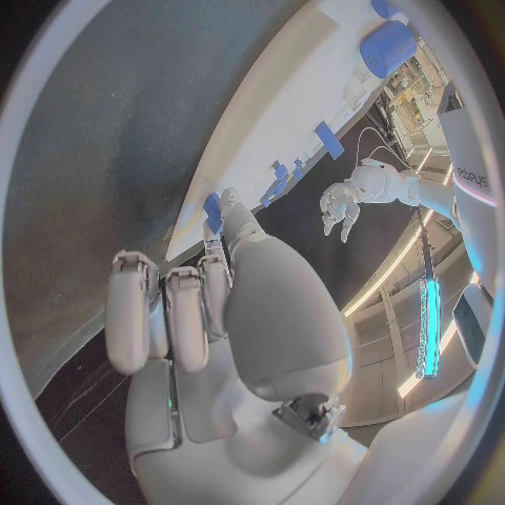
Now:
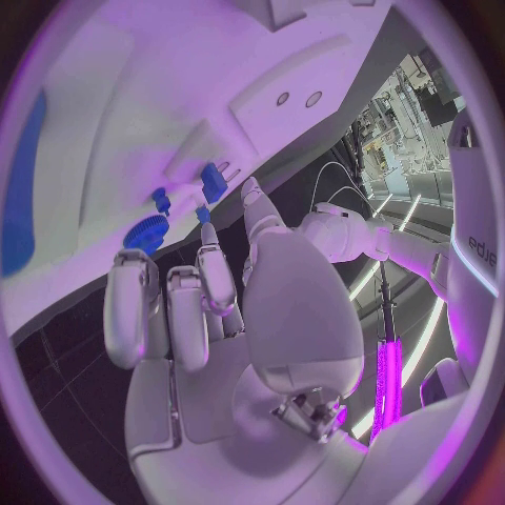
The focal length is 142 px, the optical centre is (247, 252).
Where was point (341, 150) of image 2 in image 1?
[374, 114]
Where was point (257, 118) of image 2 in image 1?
[336, 123]
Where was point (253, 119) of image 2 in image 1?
[334, 124]
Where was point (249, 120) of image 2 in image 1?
[333, 125]
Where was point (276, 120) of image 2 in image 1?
[341, 121]
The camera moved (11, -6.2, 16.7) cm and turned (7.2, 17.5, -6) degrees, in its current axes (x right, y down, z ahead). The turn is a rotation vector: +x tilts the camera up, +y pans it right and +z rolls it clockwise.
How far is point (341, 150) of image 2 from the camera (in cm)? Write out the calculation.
In image 1: (374, 114)
Lens distortion: too large to triangulate
Estimated depth: about 54.8 cm
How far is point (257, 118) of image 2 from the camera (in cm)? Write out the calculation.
In image 1: (336, 123)
Lens distortion: too large to triangulate
Estimated depth: about 10.2 cm
